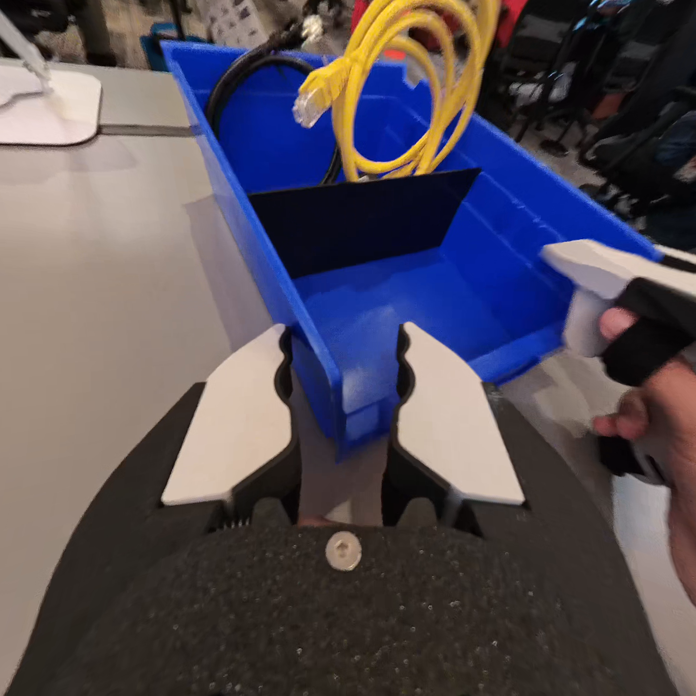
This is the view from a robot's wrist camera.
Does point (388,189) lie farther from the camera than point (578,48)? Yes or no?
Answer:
no
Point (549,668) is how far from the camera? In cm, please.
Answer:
3.8 centimetres
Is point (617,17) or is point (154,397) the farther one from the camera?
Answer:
point (617,17)
